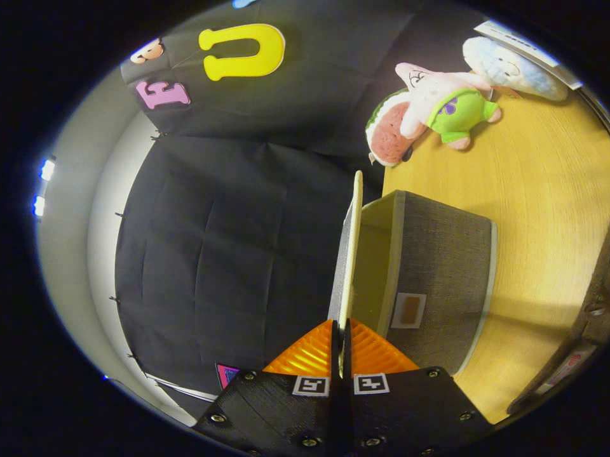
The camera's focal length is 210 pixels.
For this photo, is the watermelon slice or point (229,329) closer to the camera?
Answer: the watermelon slice
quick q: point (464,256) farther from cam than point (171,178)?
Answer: nope
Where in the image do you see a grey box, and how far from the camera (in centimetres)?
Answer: (439,273), 17.1 centimeters
